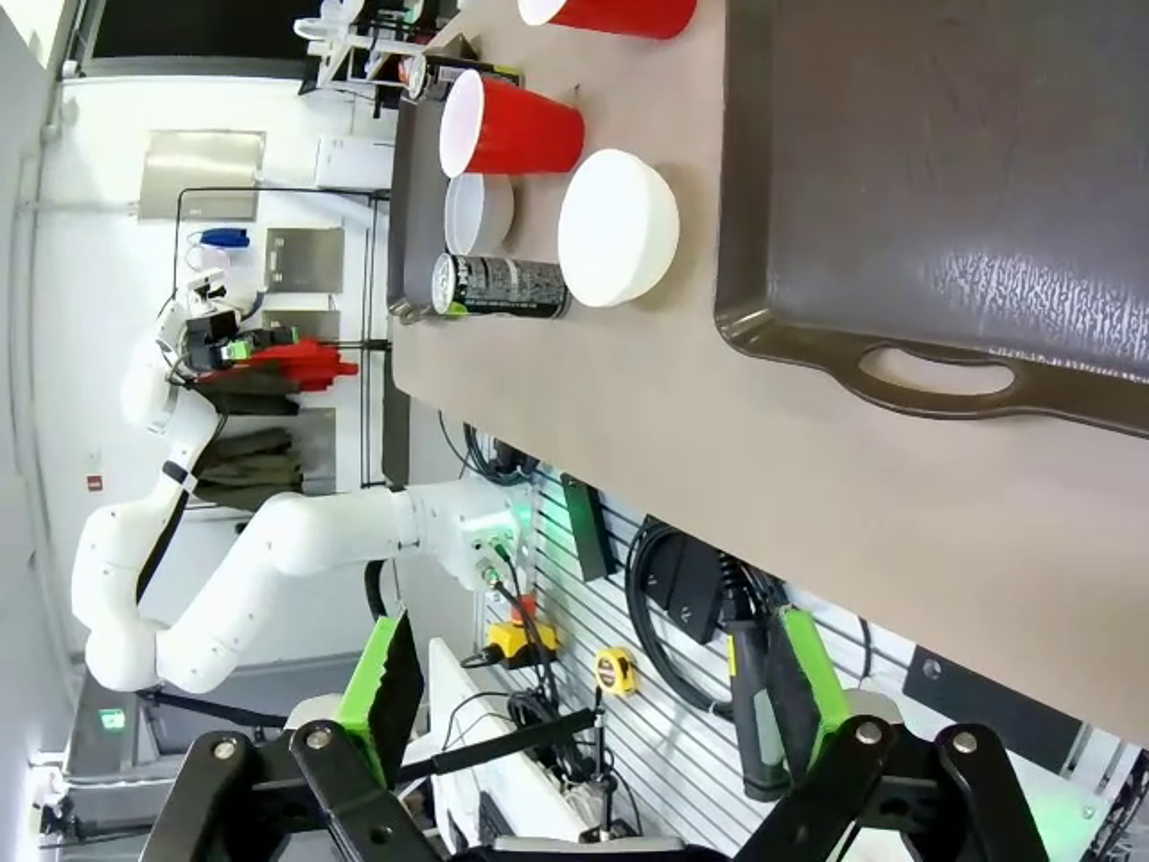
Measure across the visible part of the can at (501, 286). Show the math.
Real size ≈ 4.6 cm
Edges: (501, 259), (501, 313)
Size in pixels = 313 − 259 = 54 px
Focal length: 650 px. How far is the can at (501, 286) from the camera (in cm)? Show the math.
Depth = focal length × real size ÷ size in pixels = 650 × 4.6 ÷ 54 = 55.4 cm
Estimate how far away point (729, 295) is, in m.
0.38
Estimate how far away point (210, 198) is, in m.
3.31
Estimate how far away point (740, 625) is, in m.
0.55
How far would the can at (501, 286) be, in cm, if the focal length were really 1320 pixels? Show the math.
Depth = focal length × real size ÷ size in pixels = 1320 × 4.6 ÷ 54 = 112.4 cm
